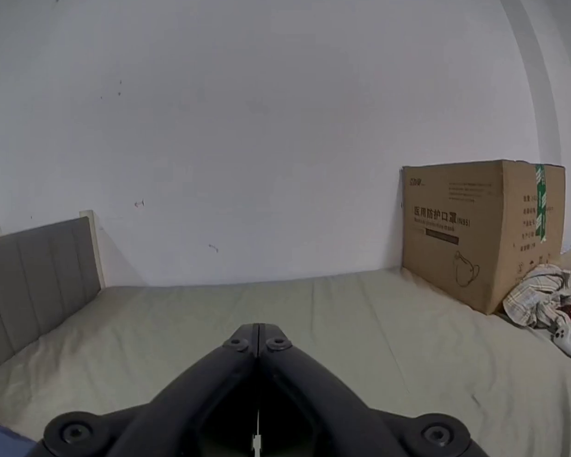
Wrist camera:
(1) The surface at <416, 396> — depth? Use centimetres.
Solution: 43.4 centimetres
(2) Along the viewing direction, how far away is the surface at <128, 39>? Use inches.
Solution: 35.4 inches
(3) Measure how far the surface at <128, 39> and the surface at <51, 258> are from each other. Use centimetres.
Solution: 107.8 centimetres
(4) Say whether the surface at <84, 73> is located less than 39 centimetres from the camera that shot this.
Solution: no
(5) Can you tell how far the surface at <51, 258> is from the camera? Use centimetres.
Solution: 68.3 centimetres
